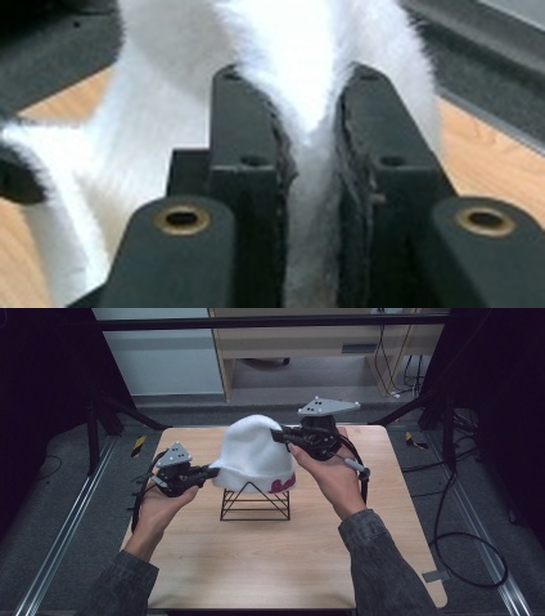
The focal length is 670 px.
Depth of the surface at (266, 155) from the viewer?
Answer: 83 millimeters
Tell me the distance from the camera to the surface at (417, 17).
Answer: 1700 millimeters
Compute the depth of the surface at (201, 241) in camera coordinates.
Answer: 68 millimeters
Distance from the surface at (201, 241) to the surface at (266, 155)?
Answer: 19 millimeters
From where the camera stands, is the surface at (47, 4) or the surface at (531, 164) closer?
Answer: The surface at (531, 164)
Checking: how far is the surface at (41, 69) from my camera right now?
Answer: 1606 millimeters
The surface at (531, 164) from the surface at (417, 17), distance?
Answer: 1241 millimeters
